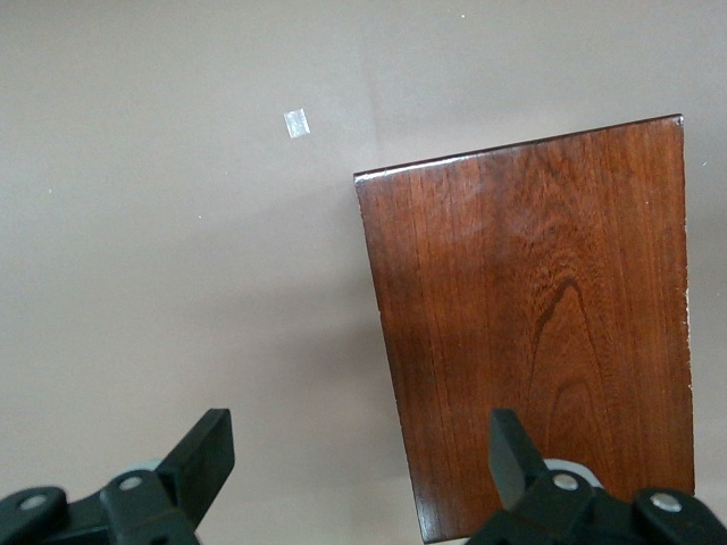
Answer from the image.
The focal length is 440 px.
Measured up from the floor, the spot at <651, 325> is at 21cm.
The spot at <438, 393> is 21cm above the floor.
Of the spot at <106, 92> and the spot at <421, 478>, the spot at <421, 478> is higher.
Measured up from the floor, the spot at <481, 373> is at 21cm.
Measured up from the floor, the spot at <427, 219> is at 21cm.
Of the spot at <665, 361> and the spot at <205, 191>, the spot at <665, 361> is higher.
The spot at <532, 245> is 21cm above the floor.
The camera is 55cm above the floor.
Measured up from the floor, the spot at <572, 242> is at 21cm.
